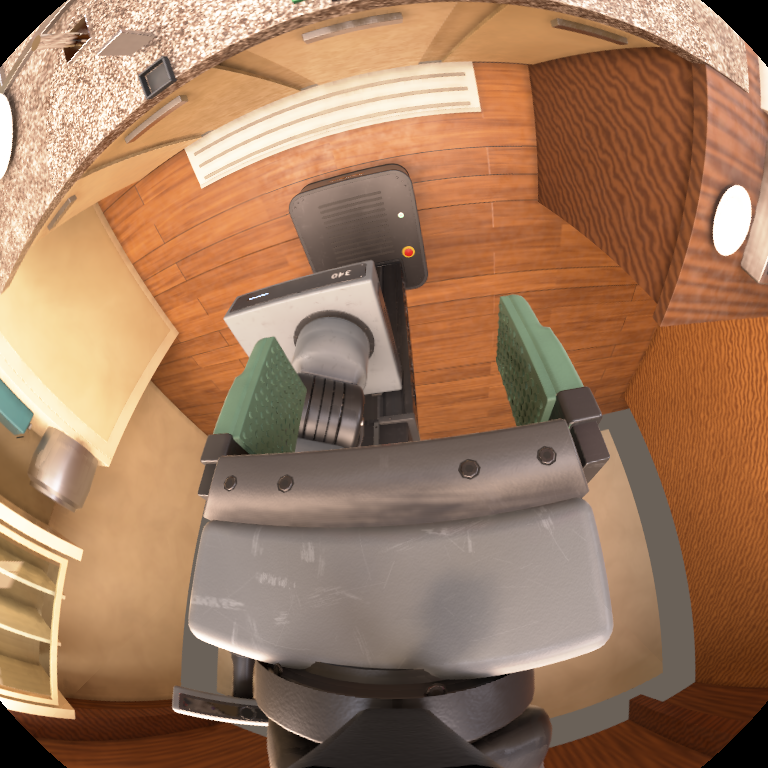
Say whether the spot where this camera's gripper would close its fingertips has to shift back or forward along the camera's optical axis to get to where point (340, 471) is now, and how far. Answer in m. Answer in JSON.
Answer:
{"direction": "back", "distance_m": 0.063}

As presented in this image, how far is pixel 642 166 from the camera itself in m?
0.40

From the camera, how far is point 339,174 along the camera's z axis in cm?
103.3

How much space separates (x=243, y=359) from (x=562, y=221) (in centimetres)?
204.4

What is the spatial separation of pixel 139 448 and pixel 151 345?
3.274 ft

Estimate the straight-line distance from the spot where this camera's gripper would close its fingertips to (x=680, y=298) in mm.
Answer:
799

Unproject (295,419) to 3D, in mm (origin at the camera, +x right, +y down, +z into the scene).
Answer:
(-40, 16, 132)

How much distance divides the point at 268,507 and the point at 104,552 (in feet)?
8.16

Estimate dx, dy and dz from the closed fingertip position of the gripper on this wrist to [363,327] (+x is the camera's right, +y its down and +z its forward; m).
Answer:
(-0.040, -0.087, 0.410)

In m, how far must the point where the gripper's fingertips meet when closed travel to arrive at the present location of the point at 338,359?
0.36

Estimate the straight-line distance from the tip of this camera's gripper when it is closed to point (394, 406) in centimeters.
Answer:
53.0

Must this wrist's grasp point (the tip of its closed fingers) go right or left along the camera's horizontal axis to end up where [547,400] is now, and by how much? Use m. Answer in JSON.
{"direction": "right", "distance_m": 0.043}

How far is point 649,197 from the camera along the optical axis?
16.76 inches

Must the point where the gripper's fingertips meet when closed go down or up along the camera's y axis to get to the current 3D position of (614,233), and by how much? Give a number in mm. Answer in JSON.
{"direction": "up", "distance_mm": 434}

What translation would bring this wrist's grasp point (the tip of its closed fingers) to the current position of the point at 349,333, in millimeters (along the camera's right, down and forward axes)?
(-61, -70, 373)

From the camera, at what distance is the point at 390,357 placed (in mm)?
600

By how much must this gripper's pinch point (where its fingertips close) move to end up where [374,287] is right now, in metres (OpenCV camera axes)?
(-0.019, -0.145, 0.353)

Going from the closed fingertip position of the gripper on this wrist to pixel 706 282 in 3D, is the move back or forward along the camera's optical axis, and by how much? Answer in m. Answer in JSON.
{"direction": "forward", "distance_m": 0.265}

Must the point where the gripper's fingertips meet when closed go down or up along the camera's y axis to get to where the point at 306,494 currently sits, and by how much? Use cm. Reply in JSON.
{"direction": "down", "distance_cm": 4.2}

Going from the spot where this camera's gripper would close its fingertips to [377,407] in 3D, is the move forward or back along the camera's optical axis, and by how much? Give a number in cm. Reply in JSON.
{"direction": "forward", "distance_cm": 53.2}
